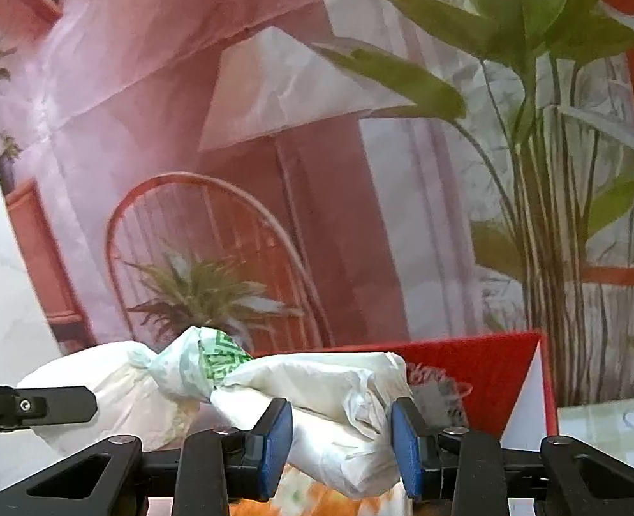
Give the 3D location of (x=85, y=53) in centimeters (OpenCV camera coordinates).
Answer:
(-37.7, -33.6, 66.0)

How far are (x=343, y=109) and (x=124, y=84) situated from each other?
1.173 ft

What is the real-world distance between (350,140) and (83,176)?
19.80 inches

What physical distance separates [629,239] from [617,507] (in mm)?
437

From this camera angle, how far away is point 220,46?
21.53 inches

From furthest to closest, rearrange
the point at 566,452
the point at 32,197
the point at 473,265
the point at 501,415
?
1. the point at 32,197
2. the point at 473,265
3. the point at 501,415
4. the point at 566,452

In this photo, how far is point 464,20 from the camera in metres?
0.411

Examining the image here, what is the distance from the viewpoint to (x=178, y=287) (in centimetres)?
72.6

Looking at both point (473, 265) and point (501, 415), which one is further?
point (473, 265)

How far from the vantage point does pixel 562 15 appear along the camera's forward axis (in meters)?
0.363

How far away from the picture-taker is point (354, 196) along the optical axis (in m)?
0.536

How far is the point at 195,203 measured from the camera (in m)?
0.651

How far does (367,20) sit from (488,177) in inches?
8.17

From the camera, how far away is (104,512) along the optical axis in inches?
2.36

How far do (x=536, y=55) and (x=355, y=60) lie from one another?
0.618 ft

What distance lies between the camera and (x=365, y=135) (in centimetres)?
50.4

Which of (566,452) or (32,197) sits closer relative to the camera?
(566,452)

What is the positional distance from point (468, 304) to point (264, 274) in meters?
0.269

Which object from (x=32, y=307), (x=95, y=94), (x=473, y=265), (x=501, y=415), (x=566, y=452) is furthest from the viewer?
(x=32, y=307)

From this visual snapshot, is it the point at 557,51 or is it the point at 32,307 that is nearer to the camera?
the point at 557,51

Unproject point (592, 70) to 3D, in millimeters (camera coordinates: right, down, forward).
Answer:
(254, -181, 368)

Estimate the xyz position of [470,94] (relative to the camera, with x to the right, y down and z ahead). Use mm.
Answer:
(149, -164, 436)

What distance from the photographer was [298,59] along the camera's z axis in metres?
0.507
